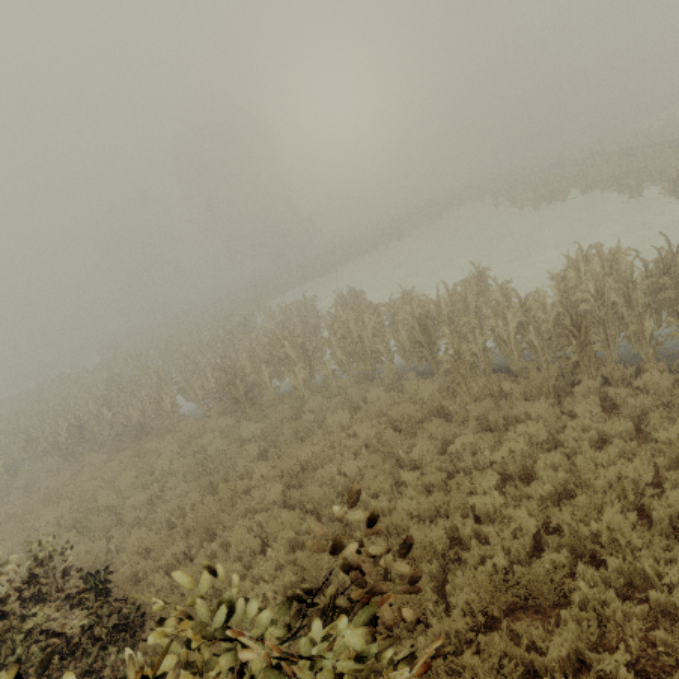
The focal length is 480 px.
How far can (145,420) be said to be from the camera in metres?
17.3

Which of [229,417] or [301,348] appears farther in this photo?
[301,348]

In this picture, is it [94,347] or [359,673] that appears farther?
[94,347]

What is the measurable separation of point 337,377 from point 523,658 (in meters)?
10.3

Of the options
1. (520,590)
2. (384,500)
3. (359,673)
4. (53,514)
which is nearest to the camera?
(359,673)

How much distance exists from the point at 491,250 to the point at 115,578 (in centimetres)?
2322

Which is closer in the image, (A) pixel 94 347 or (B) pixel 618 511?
(B) pixel 618 511

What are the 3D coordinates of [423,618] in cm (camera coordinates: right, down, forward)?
(102, 339, 554)

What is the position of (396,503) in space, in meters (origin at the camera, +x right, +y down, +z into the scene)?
(0.96, 2.78, 7.86)

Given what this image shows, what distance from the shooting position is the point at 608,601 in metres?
4.84

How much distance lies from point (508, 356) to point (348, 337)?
560 centimetres

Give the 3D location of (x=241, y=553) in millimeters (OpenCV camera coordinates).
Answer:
(-1776, 3907, 8465)

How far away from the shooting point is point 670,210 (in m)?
19.8

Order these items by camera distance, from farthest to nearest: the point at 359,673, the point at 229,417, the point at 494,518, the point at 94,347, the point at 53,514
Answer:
the point at 94,347 → the point at 229,417 → the point at 53,514 → the point at 494,518 → the point at 359,673

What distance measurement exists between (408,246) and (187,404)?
81.9 ft

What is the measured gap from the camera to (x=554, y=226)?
83.8 ft

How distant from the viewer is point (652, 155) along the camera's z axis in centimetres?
2295

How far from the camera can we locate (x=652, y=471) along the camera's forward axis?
6010 mm
